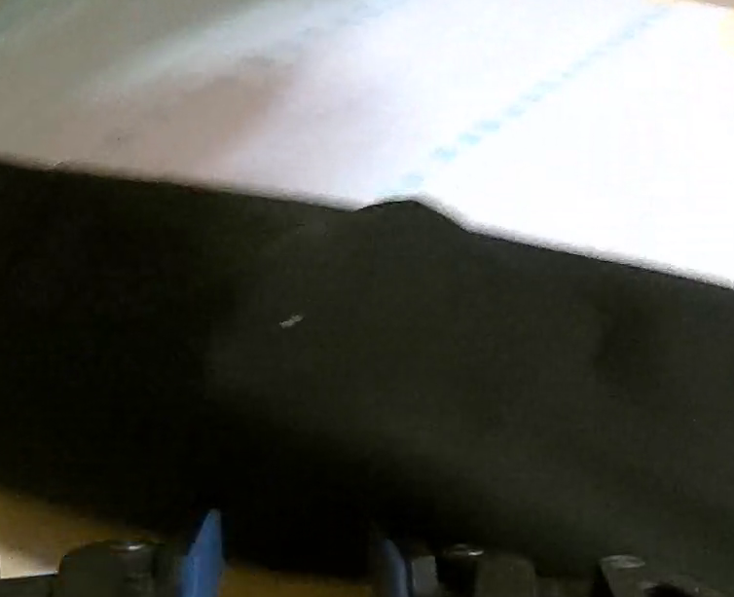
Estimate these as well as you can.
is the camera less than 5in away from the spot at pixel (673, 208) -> No
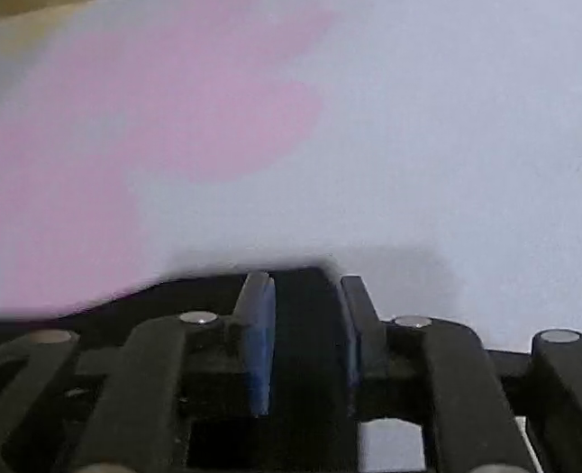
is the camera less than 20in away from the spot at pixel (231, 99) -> Yes
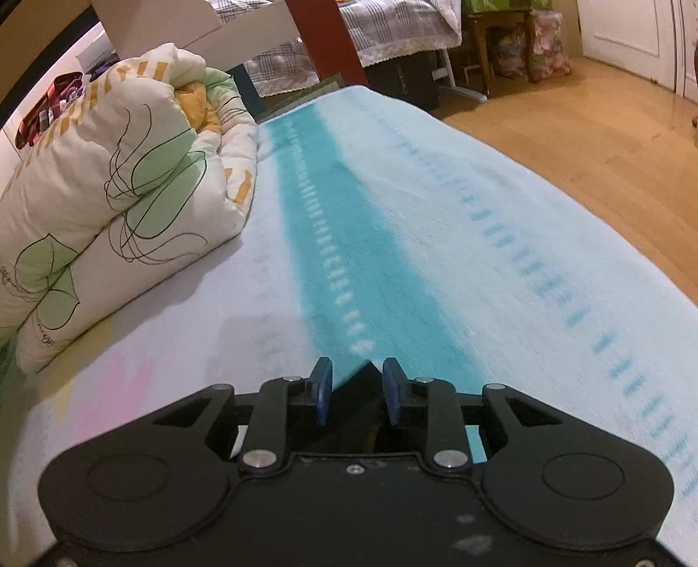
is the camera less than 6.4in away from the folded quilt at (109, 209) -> No
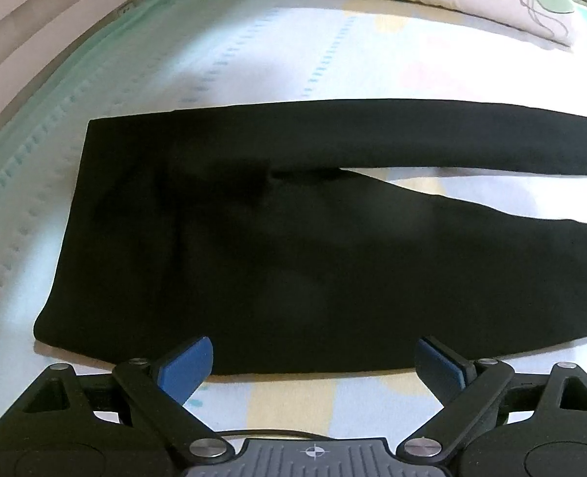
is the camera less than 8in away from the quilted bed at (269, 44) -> No
